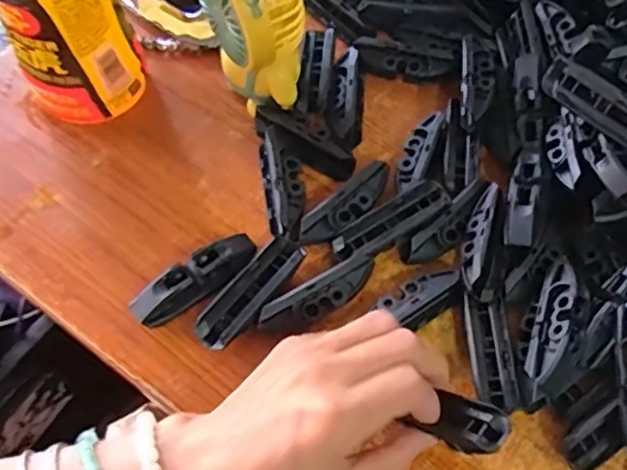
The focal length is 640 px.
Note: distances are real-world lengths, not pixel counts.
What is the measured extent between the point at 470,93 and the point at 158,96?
0.671 feet

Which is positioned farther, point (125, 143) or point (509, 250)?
point (125, 143)

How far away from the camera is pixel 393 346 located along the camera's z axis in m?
0.28

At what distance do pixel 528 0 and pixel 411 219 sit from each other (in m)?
0.19

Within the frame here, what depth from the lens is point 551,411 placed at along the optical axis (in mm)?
331

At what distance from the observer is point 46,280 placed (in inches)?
14.63

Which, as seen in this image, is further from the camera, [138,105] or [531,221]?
[138,105]

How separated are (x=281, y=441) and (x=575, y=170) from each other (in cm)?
22.0

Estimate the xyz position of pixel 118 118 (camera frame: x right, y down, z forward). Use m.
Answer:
(-0.125, -0.075, 0.424)

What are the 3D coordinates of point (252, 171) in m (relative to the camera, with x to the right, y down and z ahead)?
(-0.037, -0.039, 0.402)

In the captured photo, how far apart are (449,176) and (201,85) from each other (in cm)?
17.9

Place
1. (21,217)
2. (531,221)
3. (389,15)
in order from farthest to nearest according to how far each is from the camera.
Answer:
(389,15), (21,217), (531,221)

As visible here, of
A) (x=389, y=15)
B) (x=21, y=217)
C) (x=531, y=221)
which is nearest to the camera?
(x=531, y=221)

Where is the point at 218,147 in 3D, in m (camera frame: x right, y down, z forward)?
(-0.060, -0.056, 0.414)

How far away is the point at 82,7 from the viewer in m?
0.35

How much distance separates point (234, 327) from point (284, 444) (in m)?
0.10

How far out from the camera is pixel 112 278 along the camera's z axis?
368 mm

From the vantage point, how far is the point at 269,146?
0.39 meters

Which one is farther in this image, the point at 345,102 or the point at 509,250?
the point at 345,102

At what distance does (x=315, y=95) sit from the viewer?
41.5cm

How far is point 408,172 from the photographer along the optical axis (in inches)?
15.18

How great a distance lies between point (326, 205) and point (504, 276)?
108mm

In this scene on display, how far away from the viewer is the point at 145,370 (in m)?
0.35
